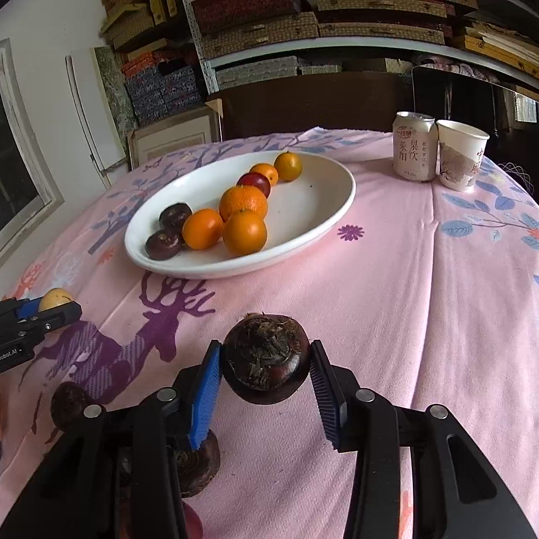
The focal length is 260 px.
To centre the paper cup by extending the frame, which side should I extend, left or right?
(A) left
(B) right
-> B
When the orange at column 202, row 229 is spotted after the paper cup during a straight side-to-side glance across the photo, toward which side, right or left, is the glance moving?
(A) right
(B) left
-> B
